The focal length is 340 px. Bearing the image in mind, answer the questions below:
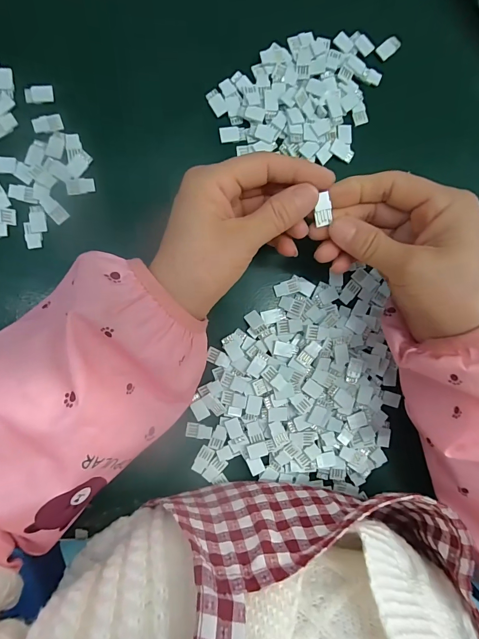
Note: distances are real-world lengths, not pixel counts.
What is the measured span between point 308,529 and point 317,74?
1.118ft

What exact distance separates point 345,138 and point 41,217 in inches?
9.92

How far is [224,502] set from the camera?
0.23 m

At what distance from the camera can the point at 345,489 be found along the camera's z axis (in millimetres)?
279

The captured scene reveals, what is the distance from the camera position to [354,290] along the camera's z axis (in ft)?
0.94

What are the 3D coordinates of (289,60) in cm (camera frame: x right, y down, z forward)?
(4.0, -21.0, 28.3)

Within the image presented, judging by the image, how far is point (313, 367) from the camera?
10.52 inches

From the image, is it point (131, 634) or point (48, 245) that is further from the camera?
point (48, 245)

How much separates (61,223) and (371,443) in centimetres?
30.3

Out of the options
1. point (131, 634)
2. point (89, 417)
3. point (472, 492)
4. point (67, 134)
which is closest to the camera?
point (131, 634)

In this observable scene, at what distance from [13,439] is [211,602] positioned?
0.13m

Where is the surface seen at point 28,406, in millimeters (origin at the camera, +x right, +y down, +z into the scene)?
(-114, 47, 184)

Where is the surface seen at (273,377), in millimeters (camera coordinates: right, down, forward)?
(26, 45, 262)

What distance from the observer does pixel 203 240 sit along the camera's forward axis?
0.20 metres

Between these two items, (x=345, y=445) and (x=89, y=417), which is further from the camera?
(x=345, y=445)

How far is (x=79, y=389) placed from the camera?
183mm

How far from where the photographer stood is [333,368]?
27.1 cm

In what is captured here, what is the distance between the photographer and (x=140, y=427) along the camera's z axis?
0.23 meters

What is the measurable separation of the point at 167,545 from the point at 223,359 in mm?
131

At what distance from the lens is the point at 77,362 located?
182 millimetres

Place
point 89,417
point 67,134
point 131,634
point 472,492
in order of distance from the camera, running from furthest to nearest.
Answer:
point 67,134, point 472,492, point 89,417, point 131,634

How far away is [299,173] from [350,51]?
0.544ft

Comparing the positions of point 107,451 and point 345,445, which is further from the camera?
point 345,445
